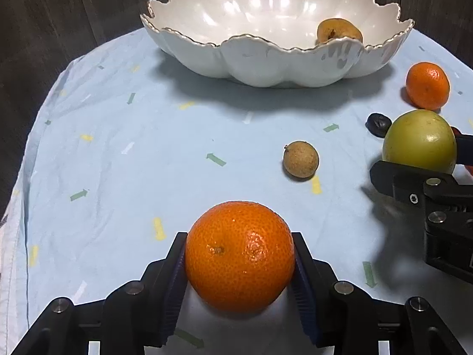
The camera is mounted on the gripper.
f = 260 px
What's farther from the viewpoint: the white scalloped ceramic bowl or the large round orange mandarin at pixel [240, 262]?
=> The white scalloped ceramic bowl.
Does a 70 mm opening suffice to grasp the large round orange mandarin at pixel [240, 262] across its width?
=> Yes.
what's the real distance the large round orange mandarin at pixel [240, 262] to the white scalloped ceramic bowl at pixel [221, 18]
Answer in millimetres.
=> 325 mm.
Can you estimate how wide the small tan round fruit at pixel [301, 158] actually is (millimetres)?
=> 21 mm.
